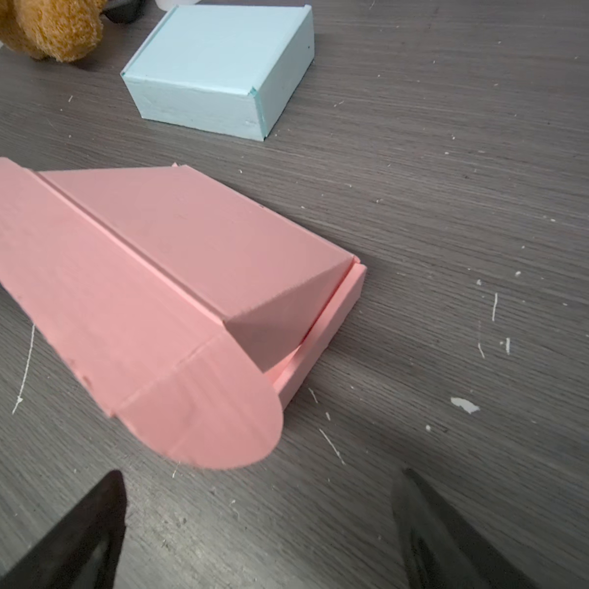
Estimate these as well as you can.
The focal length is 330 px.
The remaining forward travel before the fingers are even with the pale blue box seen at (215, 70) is 0.27 meters.
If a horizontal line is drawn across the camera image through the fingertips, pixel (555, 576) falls below it.
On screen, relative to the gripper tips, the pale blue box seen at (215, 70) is higher.
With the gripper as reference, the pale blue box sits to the left.
